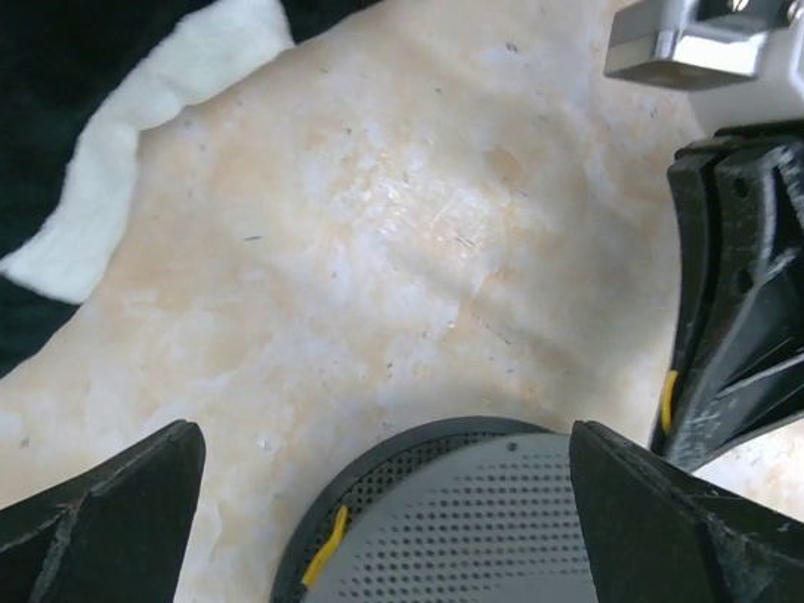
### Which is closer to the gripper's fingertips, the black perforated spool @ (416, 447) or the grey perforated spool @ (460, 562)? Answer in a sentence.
It's the grey perforated spool.

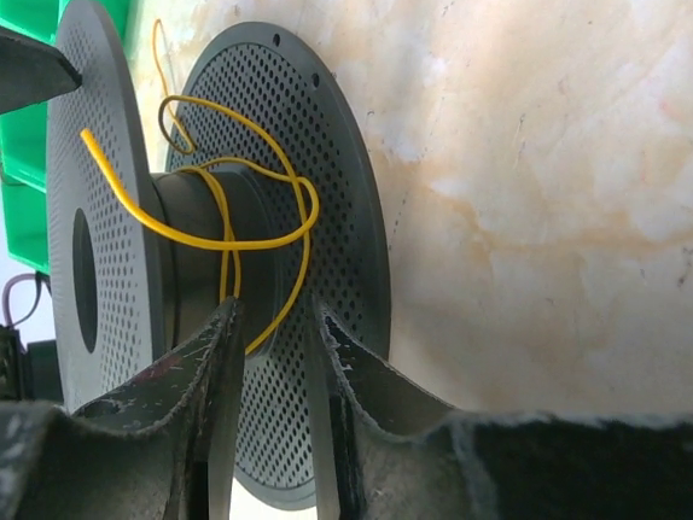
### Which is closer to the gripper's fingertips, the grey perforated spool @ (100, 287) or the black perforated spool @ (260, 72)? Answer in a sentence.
It's the grey perforated spool.

